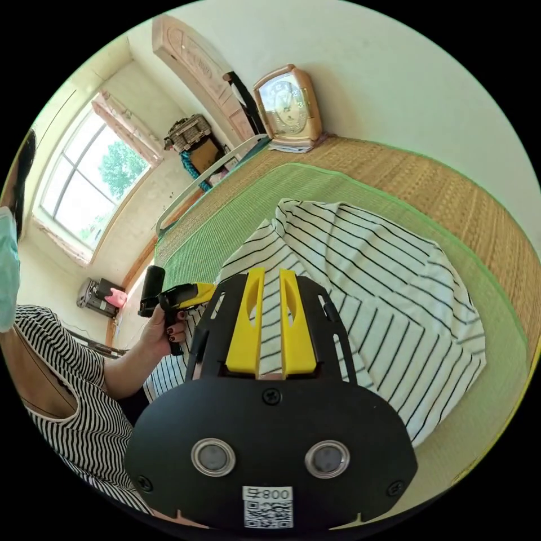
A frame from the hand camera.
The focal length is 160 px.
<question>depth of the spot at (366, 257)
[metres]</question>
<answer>Somewhere near 0.245 metres.</answer>
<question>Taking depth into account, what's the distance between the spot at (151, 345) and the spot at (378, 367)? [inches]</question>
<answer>About 15.3 inches.</answer>
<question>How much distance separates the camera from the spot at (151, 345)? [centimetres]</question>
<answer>It's 23.7 centimetres away.</answer>
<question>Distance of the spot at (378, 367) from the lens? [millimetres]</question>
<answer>167 millimetres, roughly.</answer>
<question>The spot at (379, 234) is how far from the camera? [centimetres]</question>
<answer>Around 24.8 centimetres.</answer>
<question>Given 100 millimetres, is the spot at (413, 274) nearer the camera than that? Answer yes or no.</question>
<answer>no</answer>
